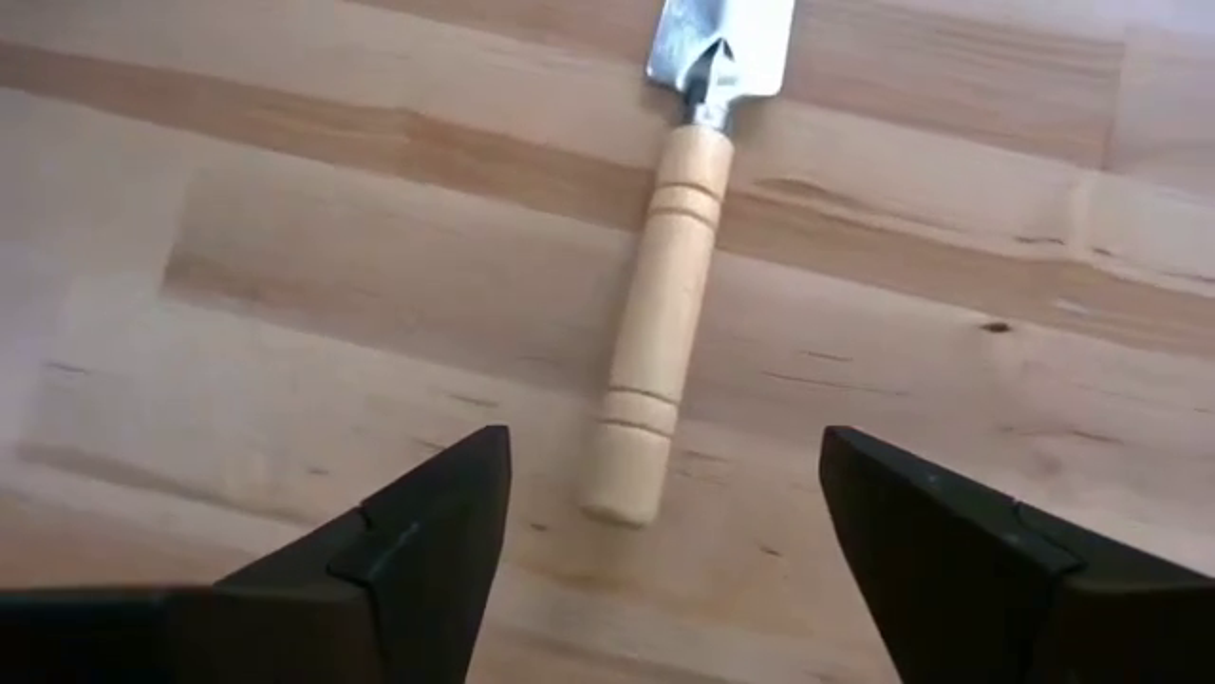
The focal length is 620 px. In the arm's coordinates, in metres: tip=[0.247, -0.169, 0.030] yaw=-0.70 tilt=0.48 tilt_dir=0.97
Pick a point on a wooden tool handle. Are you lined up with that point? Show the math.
Wooden tool handle: at (642, 398)
Going straight down, the gripper lands at: (671, 436)
Offset right in the picture ≈ -0.007 m
Offset up in the picture ≈ 0.010 m
Picture right, in the arm's axes = (cos(yaw), sin(yaw)) = (cos(-0.70), sin(-0.70)) = (0.765, -0.644)
Picture up, in the arm's axes = (-sin(yaw), cos(yaw)) = (0.644, 0.765)
Move = offset right × picture right + offset up × picture up = -0.007 × (0.765, -0.644) + 0.010 × (0.644, 0.765) = (0.001, 0.012) m
Goal = tip + move = (0.247, -0.169) + (0.001, 0.012) = (0.248, -0.157) m
Length of the move = √(0.001² + 0.012²) = 0.012 m
Lined up (within 0.02 m)? 0.012 < 0.02, so yes
